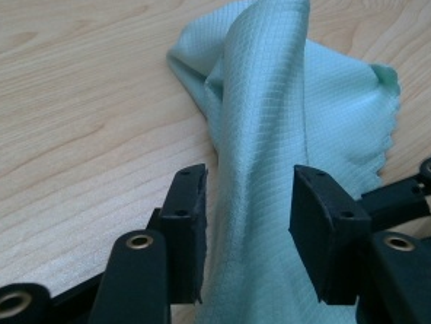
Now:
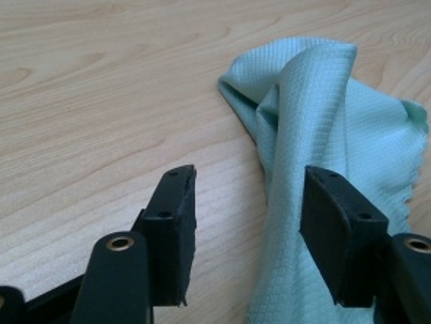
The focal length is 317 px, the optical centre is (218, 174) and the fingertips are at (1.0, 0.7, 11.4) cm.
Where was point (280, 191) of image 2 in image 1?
[226, 171]
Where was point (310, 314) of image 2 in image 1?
[263, 309]
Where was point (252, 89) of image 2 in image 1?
[201, 61]
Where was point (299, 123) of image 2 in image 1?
[243, 89]
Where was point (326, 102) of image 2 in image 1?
[276, 63]
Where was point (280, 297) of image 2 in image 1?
[228, 296]
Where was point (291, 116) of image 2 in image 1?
[235, 81]
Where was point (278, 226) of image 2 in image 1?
[226, 213]
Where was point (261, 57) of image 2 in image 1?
[209, 24]
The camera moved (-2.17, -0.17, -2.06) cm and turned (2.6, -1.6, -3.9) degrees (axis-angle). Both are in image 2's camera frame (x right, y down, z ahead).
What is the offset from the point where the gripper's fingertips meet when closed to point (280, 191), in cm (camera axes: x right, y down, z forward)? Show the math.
Match in image 1: (226, 171)
Lens distortion: small
With the camera's turn undone = (226, 171) rotated by (-2.6, 1.6, 3.9) degrees = (235, 186)
Parallax in x = 235 - 280 = -45 px
Pixels from centre = 235 - 218 = 17 px
Depth = (focal length × move right - pixels from centre × move ahead) / parallax = (317 × (-2.17) - 17 × (-2.06)) / (-45) = (-687.89 - (-35.02)) / (-45) = -652.87 / (-45) = 14.5 cm
Right of the camera = (x - centre x) × depth / focal length = (280 - 218) × 14.5 / 317 = 2.8 cm
Down from the camera = (y - centre y) × depth / focal length = (191 - 174) × 14.5 / 317 = 0.8 cm
From the fingertips = (right, down, depth) - fingertips = (2.8, 0.8, 14.5) - (1.0, 0.7, 11.4) = (1.8, 0.1, 3.1) cm
Is that point where the fingertips would close? no
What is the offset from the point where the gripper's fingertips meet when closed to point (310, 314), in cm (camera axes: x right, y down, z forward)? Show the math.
Match in image 1: (263, 309)
Lens distortion: small
With the camera's turn undone = (263, 309) rotated by (-2.6, 1.6, 3.9) degrees = (263, 330)
Parallax in x = 263 - 310 = -47 px
Pixels from centre = 263 - 218 = 45 px
Depth = (focal length × move right - pixels from centre × move ahead) / parallax = (317 × (-2.17) - 45 × (-2.06)) / (-47) = (-687.89 - (-92.7)) / (-47) = -595.19 / (-47) = 12.7 cm
Right of the camera = (x - centre x) × depth / focal length = (310 - 218) × 12.7 / 317 = 3.7 cm
Down from the camera = (y - centre y) × depth / focal length = (314 - 174) × 12.7 / 317 = 5.6 cm
From the fingertips = (right, down, depth) - fingertips = (3.7, 5.6, 12.7) - (1.0, 0.7, 11.4) = (2.7, 4.9, 1.3) cm
Is that point where the fingertips would close? no
